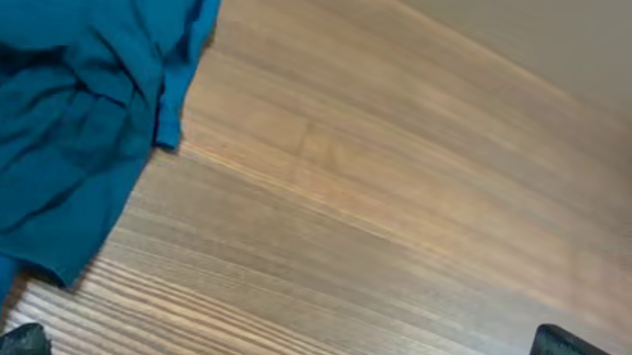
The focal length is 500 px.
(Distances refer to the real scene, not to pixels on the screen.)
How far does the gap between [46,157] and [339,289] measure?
0.908 feet

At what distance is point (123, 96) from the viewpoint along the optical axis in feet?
1.36

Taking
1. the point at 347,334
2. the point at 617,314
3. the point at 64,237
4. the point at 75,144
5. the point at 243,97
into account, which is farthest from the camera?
the point at 617,314

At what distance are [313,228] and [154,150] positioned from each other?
0.17 metres

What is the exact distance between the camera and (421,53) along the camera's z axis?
0.68 metres

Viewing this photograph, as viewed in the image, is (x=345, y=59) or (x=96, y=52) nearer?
(x=96, y=52)

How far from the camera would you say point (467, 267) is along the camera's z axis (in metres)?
0.54

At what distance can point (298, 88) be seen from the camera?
1.809 feet

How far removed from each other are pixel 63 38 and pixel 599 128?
75.5cm

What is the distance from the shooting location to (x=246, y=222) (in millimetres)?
451

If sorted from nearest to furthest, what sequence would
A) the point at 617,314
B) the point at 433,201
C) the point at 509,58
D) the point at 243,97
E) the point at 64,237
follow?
the point at 64,237, the point at 243,97, the point at 433,201, the point at 617,314, the point at 509,58

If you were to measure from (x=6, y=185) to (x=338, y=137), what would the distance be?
321 mm

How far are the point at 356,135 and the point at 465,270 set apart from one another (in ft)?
0.62

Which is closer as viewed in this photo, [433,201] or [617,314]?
[433,201]

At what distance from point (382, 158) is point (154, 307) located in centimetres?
29.4

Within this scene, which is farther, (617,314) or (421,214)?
(617,314)

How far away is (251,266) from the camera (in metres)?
0.43

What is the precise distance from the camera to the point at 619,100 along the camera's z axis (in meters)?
0.79

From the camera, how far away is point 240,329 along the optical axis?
0.40 metres

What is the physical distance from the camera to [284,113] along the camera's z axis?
0.53m

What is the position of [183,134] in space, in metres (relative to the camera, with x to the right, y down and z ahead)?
(-0.127, -0.041, 0.463)

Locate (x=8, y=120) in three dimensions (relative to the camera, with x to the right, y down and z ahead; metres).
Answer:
(-0.237, -0.044, 0.367)

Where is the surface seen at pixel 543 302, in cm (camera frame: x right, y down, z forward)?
(25.4, 14.0, 56.2)
